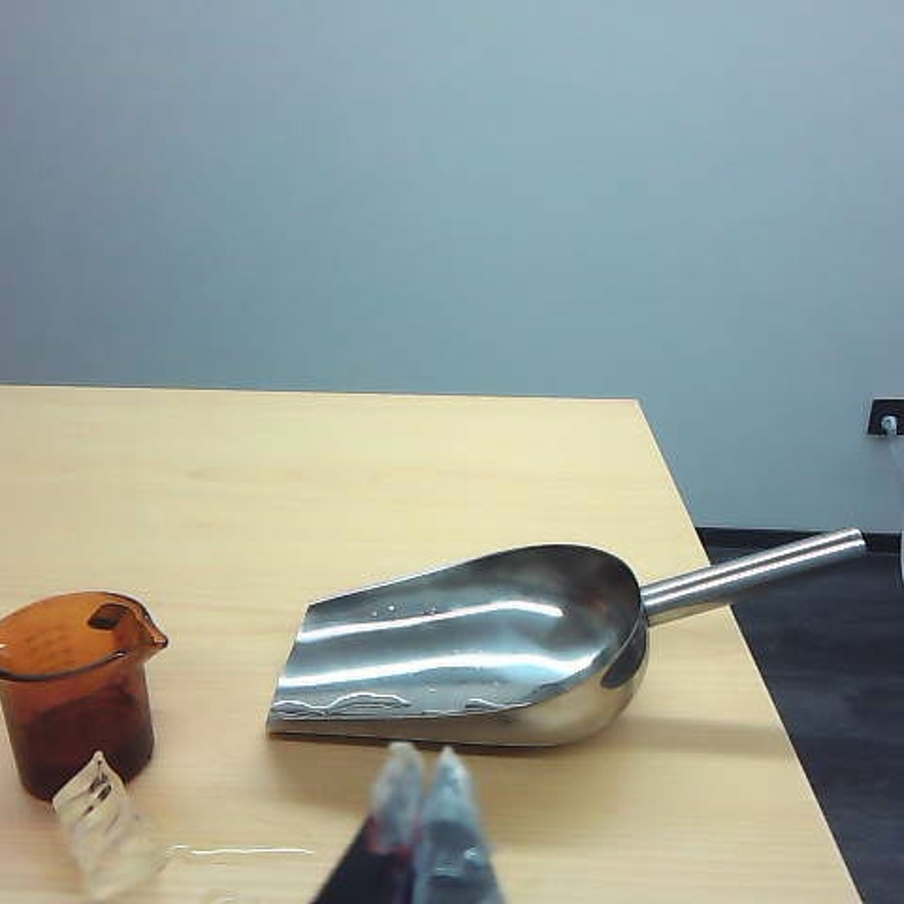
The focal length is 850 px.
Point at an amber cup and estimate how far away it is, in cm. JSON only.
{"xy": [68, 688], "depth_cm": 31.0}
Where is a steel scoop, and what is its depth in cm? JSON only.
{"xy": [479, 645], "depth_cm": 39.8}
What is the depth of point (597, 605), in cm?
39.4
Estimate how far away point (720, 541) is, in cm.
216.6
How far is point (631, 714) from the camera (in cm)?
39.0
